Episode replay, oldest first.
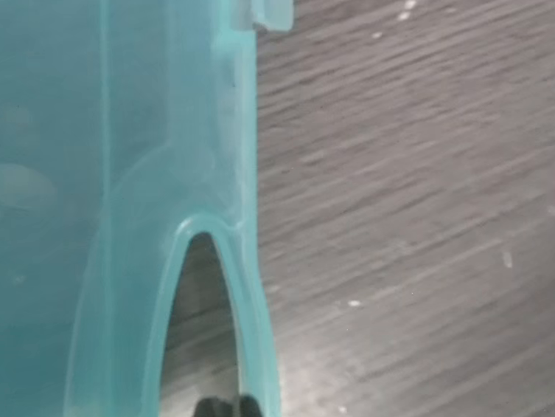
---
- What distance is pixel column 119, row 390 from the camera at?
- 11.0 centimeters.
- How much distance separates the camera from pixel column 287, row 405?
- 12.6 centimeters.
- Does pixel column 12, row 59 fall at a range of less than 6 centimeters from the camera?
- No.
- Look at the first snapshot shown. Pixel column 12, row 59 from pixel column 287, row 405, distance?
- 9.6 centimeters.
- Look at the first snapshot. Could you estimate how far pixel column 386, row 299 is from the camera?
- 13.0 centimeters.
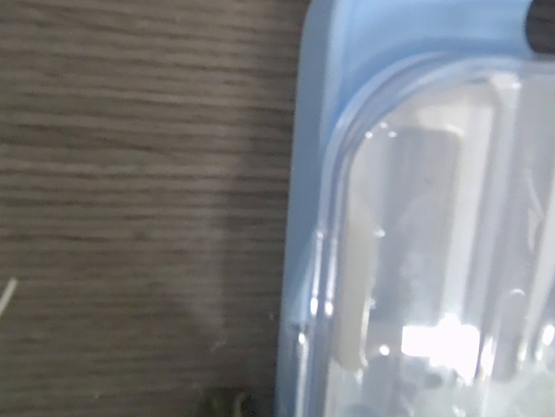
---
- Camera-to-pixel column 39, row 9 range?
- 6.7 centimeters.
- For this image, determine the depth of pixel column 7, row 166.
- 7.3 centimeters.
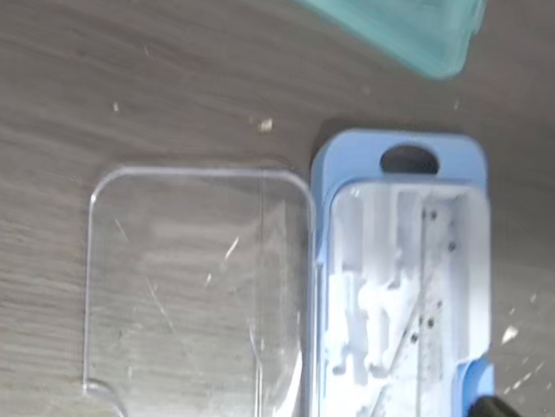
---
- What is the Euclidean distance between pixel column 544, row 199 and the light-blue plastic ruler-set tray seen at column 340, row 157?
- 16.3 centimeters.
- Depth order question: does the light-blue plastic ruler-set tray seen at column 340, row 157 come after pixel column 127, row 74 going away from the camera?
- Yes.
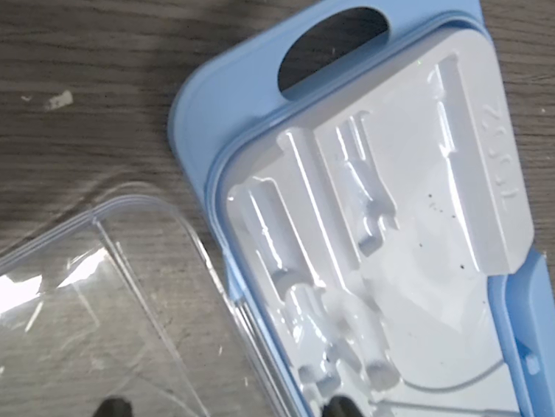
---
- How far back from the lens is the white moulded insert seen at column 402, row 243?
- 16.2 centimeters.
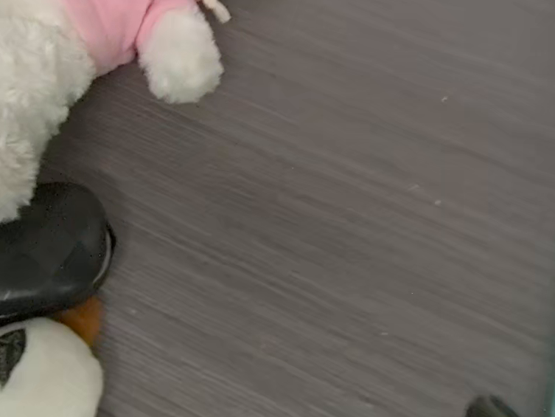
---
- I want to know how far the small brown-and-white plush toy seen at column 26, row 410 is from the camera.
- 20.5 centimeters.
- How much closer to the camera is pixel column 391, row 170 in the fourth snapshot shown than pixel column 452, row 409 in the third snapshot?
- 13.4 centimeters.
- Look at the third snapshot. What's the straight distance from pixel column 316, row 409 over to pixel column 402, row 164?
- 12.3 centimeters.
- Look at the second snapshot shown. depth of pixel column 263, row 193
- 8.9 centimeters.
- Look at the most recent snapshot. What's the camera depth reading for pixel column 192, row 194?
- 28.3 centimeters.
